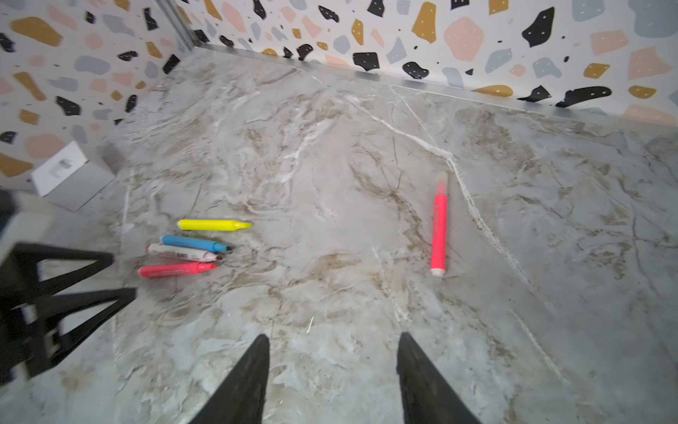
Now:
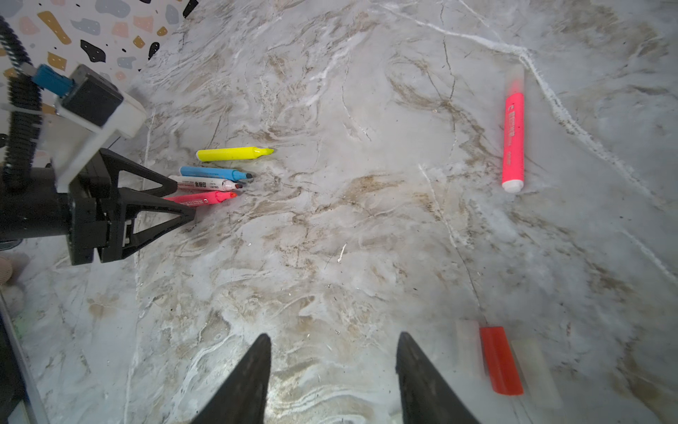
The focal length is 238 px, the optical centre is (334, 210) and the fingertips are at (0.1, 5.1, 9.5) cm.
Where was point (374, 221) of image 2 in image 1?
[337, 295]
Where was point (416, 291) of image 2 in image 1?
[368, 360]
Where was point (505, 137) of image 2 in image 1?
[434, 230]
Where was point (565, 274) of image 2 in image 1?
[473, 345]
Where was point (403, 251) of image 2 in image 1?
[359, 324]
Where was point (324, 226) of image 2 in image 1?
[295, 299]
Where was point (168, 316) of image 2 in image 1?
[148, 388]
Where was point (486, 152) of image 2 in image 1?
[422, 240]
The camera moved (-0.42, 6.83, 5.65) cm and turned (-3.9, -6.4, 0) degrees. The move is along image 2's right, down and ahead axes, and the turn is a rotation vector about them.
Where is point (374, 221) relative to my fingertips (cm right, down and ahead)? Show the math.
Same point in image 1: (337, 295)
Lens distortion: small, but non-square pixels can throw off triangulation
Depth ≈ 24.0 cm
Right of the camera = (x - centre x) × depth / focal length = (374 - 334) × 24.0 / 238 = 4.0 cm
Down from the camera = (y - centre y) × depth / focal length = (221 - 210) × 24.0 / 238 = 1.1 cm
From the fingertips = (right, down, depth) - fingertips = (4.0, 1.1, 24.0) - (0.1, 5.1, 9.5) = (3.9, -4.0, 14.5) cm
Would closing now pinch that exact spot? no
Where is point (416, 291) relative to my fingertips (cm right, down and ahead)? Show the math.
Same point in image 1: (368, 360)
Lens distortion: small, but non-square pixels can throw off triangulation
Depth ≈ 20.5 cm
Right of the camera ≈ 7.1 cm
Down from the camera ≈ 6.5 cm
From the fingertips = (right, down, depth) - fingertips = (7.1, 6.5, 20.5) - (0.1, 5.1, 9.5) = (7.0, 1.4, 11.0) cm
Would closing now pinch that exact spot? no
